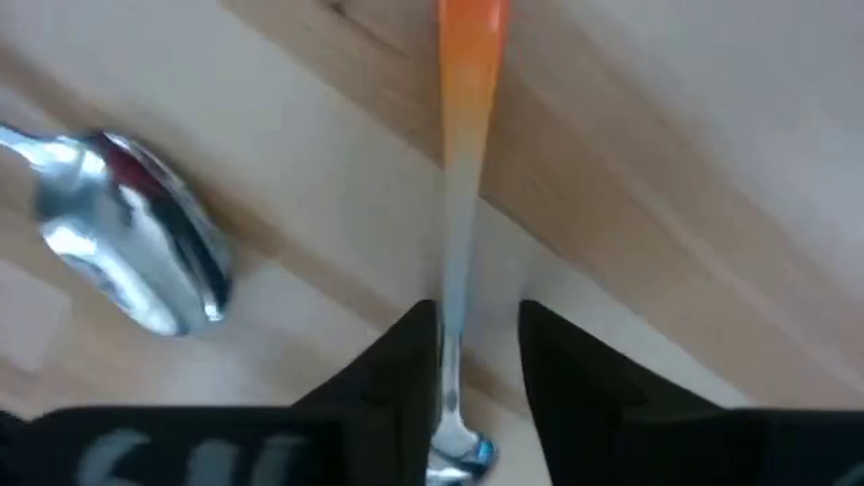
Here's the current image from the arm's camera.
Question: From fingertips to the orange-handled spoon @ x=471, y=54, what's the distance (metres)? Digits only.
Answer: 0.061

